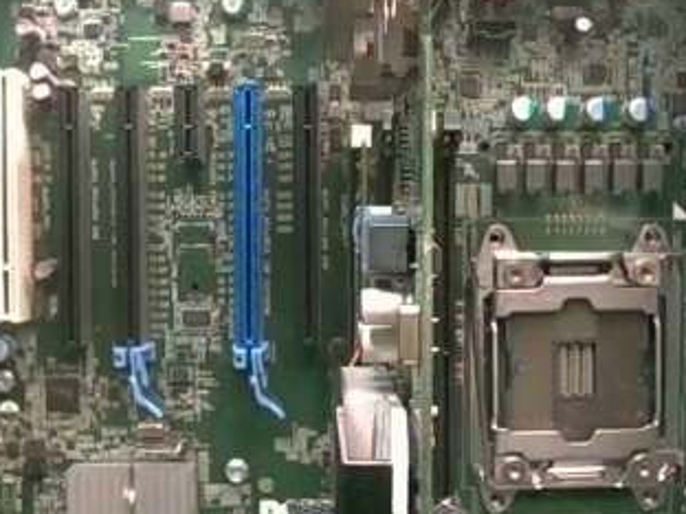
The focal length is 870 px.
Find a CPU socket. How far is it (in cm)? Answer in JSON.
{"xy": [570, 330], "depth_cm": 30.7}
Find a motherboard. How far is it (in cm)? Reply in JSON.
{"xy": [537, 207], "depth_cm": 30.8}
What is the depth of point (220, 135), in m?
0.306
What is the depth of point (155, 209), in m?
0.306
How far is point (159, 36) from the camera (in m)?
0.304
